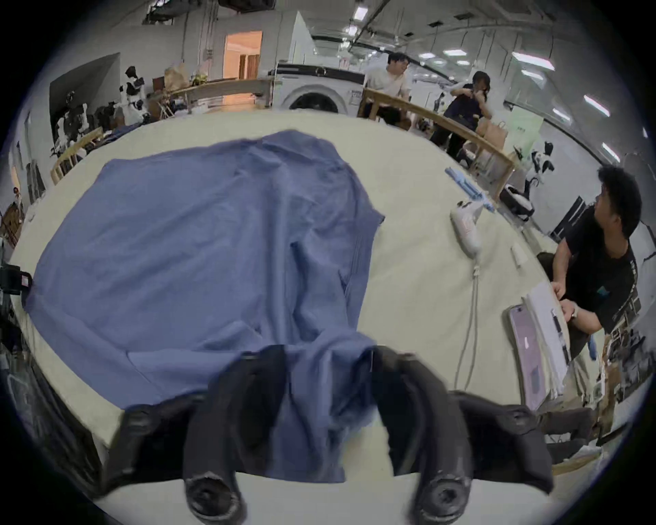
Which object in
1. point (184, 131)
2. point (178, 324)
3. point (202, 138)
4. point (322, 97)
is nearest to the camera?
point (178, 324)

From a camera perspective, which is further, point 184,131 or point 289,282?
point 184,131

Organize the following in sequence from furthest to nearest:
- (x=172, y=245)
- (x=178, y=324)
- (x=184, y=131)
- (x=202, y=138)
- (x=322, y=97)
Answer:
(x=322, y=97) → (x=184, y=131) → (x=202, y=138) → (x=172, y=245) → (x=178, y=324)

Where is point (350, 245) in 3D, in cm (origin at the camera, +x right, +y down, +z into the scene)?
(2.4, -1.9, 20.5)

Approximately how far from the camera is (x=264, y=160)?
254mm

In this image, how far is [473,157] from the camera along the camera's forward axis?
2748 mm

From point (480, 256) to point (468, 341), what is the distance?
0.167 m

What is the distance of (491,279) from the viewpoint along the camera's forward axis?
0.224m

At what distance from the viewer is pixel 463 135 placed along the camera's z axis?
1048 millimetres

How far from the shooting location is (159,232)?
168 mm

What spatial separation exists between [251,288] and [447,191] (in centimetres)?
46.4

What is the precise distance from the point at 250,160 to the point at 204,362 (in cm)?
27.8

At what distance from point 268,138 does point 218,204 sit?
160 millimetres

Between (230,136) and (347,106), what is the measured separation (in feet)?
3.386

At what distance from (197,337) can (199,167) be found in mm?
286

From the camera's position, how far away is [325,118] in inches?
25.85

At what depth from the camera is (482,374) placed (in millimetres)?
136

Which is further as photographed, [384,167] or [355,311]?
[384,167]

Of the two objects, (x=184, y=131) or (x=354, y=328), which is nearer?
(x=354, y=328)

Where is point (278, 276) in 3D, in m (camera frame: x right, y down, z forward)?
(-0.042, 0.011, 0.164)

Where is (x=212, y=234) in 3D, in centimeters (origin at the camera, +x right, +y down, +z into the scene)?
(-12.5, -3.1, 18.5)

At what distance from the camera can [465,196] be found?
413 mm

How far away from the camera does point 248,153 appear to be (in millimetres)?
264
